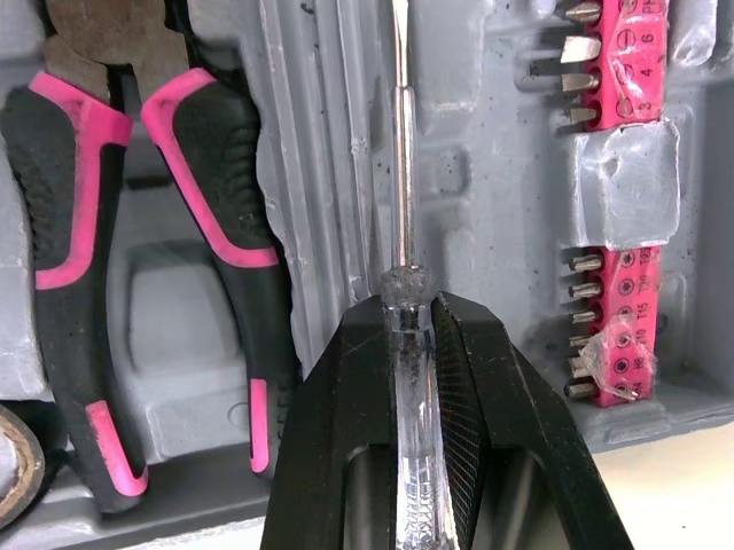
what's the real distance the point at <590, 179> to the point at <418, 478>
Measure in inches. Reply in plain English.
The estimated distance from the point at <418, 478> to the point at <590, 179> is 3.4 inches.
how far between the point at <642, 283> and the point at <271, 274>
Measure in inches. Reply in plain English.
The real-world distance between the point at <642, 283> and the point at <271, 274> is approximately 3.9 inches.
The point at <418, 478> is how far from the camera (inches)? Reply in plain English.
Looking through the camera, the point at <418, 478> is about 3.9 inches away.
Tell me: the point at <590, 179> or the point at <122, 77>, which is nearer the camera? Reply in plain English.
Comparing how far the point at <590, 179> and the point at <122, 77> are from the camera, the nearer is the point at <122, 77>.
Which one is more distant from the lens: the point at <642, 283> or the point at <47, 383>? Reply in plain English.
Given the point at <642, 283> and the point at <47, 383>, the farther one from the lens is the point at <642, 283>.
